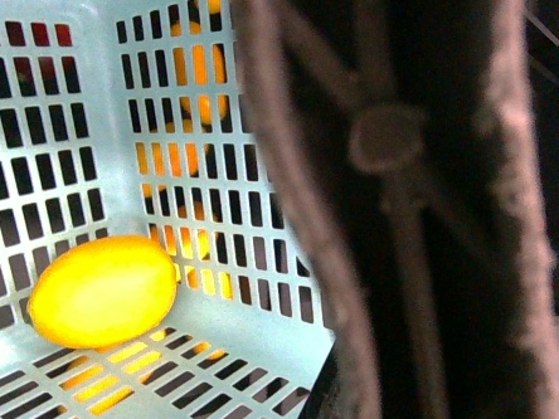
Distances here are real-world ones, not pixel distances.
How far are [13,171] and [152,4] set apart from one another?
0.407 ft

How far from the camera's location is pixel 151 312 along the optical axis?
12.59 inches

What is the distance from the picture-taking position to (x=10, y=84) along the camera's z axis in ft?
0.956

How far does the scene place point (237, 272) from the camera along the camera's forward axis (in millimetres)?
316

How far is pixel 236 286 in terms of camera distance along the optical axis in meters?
0.319

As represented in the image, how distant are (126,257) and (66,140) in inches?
3.15

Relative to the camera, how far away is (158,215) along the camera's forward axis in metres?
0.342

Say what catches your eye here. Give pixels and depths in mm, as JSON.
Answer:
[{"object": "lattice wall", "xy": [102, 113], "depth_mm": 332}]

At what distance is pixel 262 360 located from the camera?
0.985 ft

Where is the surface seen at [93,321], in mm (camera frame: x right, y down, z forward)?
(-108, 65, 299)

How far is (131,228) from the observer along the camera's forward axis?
35.3 centimetres

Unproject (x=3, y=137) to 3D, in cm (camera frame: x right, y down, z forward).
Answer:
(-15.2, -3.9, 29.2)

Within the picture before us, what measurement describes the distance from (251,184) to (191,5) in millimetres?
101

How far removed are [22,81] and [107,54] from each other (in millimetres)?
53

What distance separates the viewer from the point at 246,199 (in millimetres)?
295
